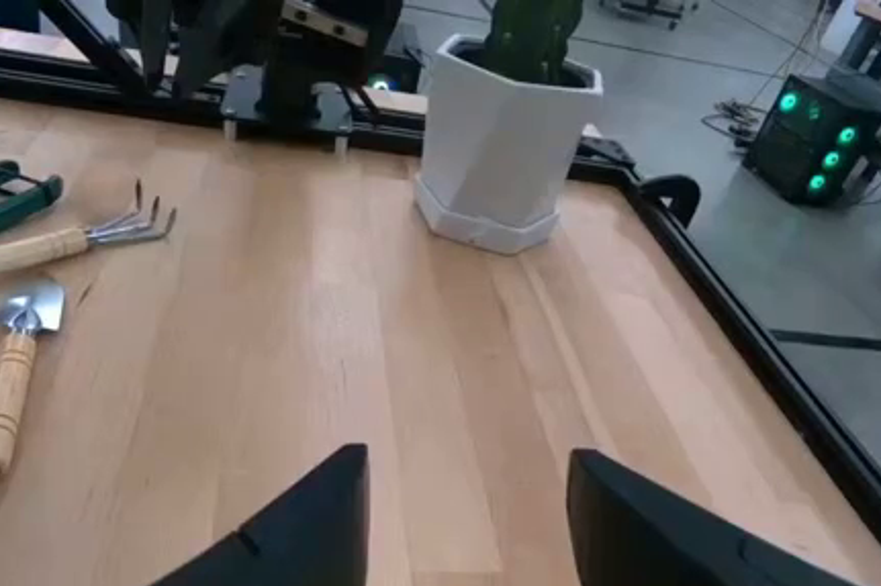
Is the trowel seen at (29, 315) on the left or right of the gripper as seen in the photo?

It's left for the trowel seen at (29, 315).

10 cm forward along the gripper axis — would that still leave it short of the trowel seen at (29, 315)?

yep

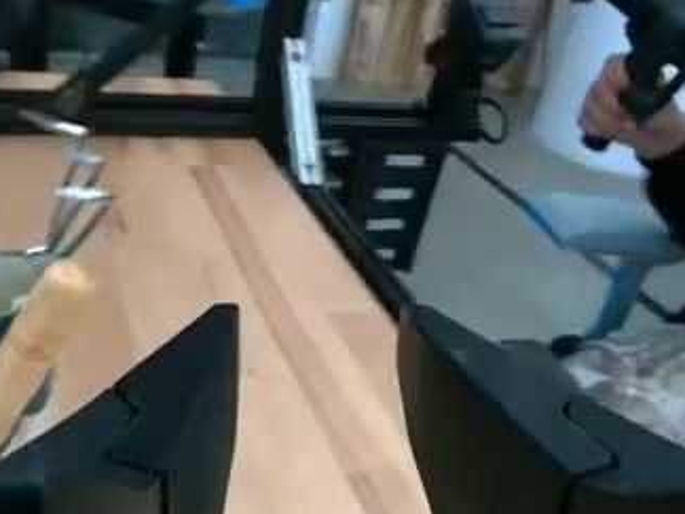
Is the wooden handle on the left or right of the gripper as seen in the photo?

It's left for the wooden handle.

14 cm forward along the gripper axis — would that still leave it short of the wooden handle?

nope

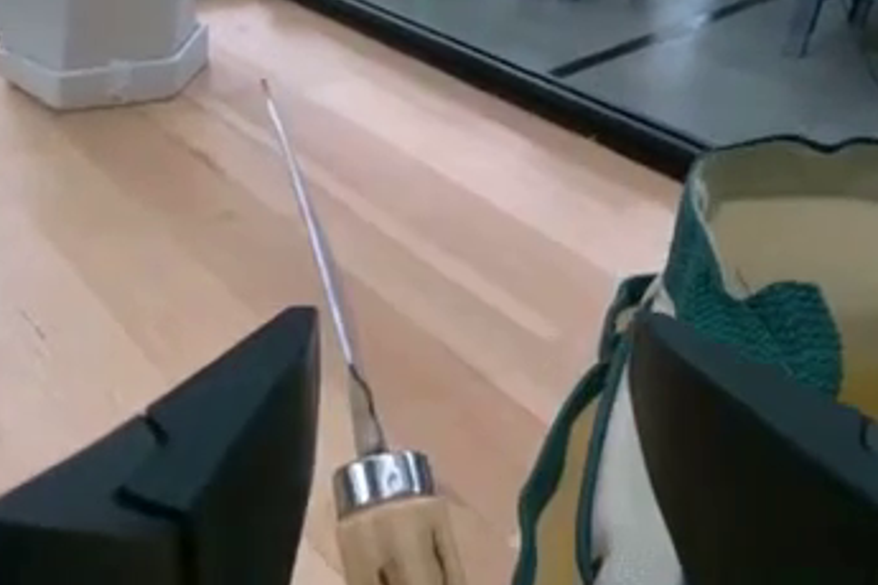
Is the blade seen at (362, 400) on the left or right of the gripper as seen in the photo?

It's left for the blade seen at (362, 400).

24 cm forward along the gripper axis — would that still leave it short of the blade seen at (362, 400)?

nope

